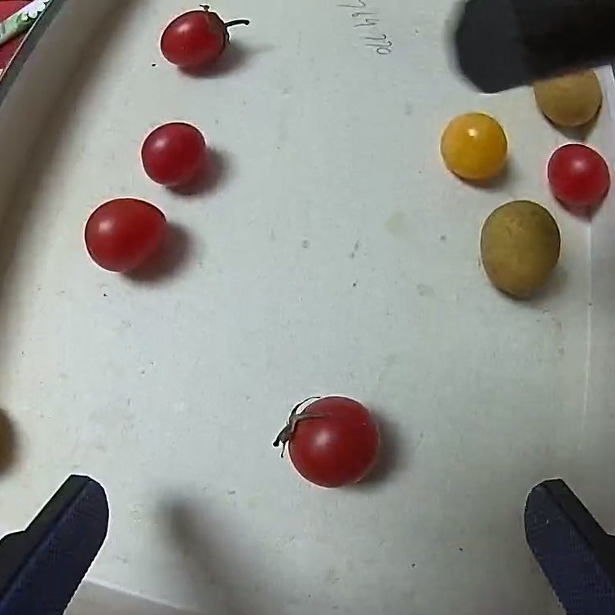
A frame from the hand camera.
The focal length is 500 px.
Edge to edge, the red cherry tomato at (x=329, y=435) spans 2.3 cm.
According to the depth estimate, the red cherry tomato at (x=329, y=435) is 11.8 cm from the camera.
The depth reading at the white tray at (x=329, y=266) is 14.7 cm.
